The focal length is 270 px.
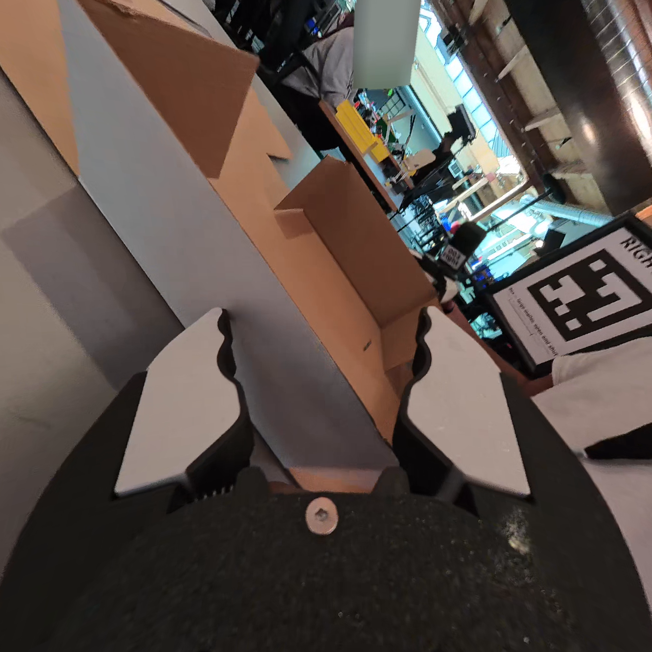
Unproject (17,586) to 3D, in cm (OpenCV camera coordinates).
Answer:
(-5.0, 4.2, 4.4)

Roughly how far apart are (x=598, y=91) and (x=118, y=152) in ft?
15.279

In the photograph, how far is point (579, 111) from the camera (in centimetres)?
307.4

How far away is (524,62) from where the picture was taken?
4722 mm

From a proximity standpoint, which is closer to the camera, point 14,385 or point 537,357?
point 14,385

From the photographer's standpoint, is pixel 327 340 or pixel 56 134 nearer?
pixel 56 134

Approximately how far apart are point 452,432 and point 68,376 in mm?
160

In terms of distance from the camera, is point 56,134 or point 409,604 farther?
point 56,134

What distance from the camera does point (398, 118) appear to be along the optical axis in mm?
2661

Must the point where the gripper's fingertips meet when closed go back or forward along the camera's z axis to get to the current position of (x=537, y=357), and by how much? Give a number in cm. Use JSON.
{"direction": "forward", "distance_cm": 45.0}

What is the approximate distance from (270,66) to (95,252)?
7.644ft

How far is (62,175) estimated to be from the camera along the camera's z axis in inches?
6.68

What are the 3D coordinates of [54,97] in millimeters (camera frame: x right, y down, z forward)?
(-191, -161, 193)

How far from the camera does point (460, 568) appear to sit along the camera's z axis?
0.141 ft

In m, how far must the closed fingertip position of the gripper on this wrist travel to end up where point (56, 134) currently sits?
0.211

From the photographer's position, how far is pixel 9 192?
5.66 inches

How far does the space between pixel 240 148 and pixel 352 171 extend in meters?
0.161

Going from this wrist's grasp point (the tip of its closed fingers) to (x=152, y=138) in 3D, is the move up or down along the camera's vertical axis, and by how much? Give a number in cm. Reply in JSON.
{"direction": "up", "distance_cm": 7.0}

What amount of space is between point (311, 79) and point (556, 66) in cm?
302.8

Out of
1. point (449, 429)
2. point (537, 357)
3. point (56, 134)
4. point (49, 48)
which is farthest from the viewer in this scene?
point (537, 357)

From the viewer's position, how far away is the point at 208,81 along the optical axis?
177mm

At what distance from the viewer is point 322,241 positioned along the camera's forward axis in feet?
1.424

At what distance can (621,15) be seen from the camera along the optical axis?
2317 millimetres

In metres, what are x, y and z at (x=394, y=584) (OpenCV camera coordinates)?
(0.010, 0.039, 0.041)

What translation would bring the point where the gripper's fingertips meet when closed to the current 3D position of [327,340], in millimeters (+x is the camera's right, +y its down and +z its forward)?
(3, 26, 162)

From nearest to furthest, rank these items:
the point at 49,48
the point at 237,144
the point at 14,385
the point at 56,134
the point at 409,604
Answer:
the point at 409,604 < the point at 14,385 < the point at 56,134 < the point at 49,48 < the point at 237,144

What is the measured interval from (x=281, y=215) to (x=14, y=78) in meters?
0.242
